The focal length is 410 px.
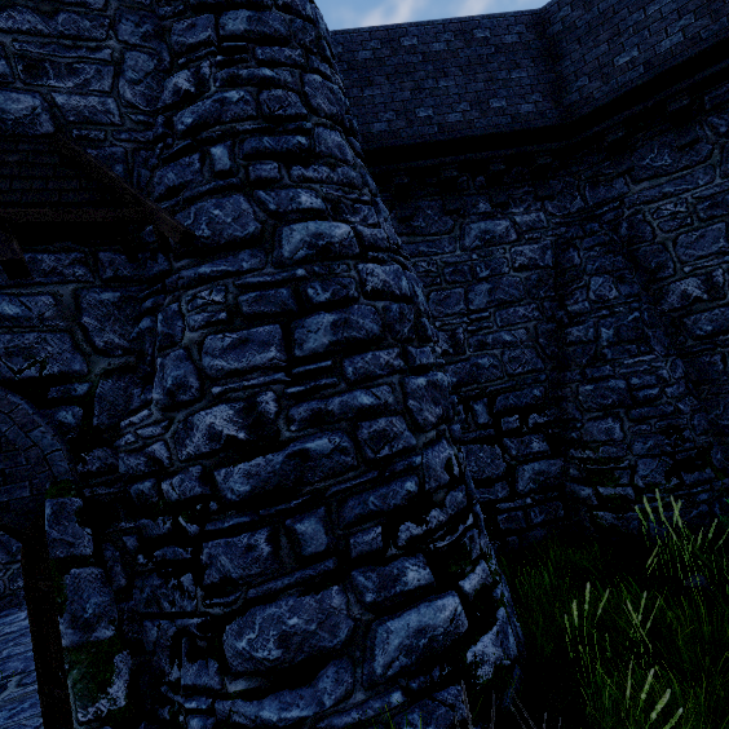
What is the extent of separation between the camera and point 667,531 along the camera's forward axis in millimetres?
6643

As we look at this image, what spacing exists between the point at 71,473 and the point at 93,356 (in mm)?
1230

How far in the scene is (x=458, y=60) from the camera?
8.50 m

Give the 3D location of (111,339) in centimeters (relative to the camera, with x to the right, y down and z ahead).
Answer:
(-275, -27, 453)

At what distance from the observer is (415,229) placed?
8.51 meters

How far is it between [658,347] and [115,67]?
918 cm

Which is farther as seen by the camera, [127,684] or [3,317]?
[3,317]

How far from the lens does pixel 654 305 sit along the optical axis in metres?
8.00

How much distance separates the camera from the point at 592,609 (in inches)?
175

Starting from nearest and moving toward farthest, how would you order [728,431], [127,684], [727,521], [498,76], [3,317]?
[127,684]
[3,317]
[727,521]
[728,431]
[498,76]

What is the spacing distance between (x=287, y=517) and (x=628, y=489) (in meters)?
6.07

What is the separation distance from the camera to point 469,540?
463cm

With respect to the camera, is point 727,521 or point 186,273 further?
point 727,521

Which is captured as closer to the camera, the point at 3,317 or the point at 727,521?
the point at 3,317

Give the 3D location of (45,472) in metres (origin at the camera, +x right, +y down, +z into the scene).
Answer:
(-3.16, 1.07, 4.06)

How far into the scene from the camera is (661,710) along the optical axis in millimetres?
3263

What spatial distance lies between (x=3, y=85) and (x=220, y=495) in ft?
16.4

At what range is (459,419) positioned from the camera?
26.6 feet

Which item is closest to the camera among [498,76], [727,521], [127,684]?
[127,684]

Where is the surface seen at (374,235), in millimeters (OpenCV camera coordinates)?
(120, -1563, 5115)

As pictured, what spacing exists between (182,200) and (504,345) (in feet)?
20.6

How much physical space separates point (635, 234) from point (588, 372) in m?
3.03

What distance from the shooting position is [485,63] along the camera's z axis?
8.54 m
